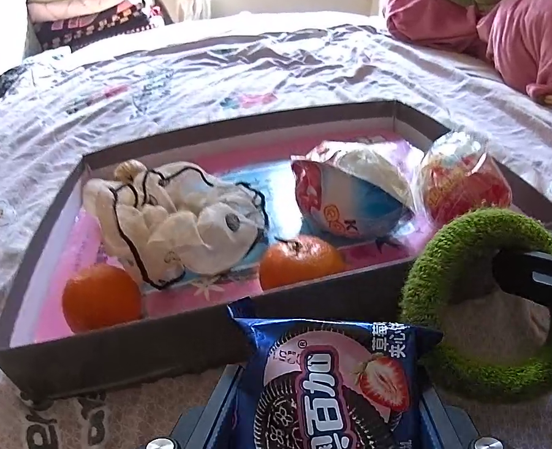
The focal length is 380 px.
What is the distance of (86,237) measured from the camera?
0.807ft

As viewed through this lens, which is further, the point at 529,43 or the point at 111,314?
the point at 529,43

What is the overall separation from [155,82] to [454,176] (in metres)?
0.520

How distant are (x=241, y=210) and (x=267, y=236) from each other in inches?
1.13

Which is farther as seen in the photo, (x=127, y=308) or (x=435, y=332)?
(x=127, y=308)

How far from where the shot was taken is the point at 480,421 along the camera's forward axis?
0.385 ft

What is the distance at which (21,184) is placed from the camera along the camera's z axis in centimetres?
32.1

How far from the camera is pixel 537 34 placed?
19.44 inches

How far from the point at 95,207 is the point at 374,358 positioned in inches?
4.90

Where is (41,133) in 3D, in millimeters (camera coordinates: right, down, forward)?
(-326, -135, 442)

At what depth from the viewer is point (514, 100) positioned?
0.502 meters

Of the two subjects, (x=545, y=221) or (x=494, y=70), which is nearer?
(x=545, y=221)

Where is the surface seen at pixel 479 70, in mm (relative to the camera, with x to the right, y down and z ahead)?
(397, -330, 648)

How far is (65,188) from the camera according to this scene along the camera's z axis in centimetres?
26.4

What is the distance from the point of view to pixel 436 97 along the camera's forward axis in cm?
45.2

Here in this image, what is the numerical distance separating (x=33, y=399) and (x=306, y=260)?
14.7 cm

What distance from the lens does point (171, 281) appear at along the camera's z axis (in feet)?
0.620

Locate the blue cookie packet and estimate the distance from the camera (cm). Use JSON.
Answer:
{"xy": [335, 407], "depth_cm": 8.5}
